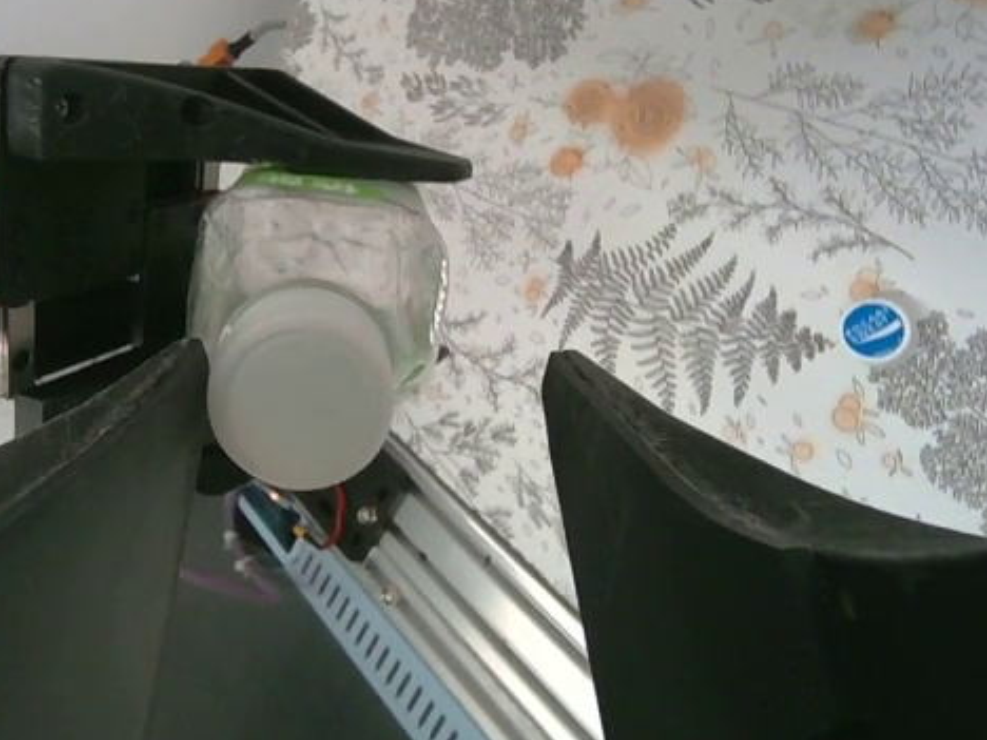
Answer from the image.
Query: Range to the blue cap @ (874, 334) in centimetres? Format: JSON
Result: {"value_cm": 37}
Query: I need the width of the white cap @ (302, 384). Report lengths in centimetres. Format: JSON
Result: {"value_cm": 3}
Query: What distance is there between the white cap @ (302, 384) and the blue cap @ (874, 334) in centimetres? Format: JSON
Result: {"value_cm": 32}
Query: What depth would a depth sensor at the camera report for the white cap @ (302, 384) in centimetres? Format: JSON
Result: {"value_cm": 14}
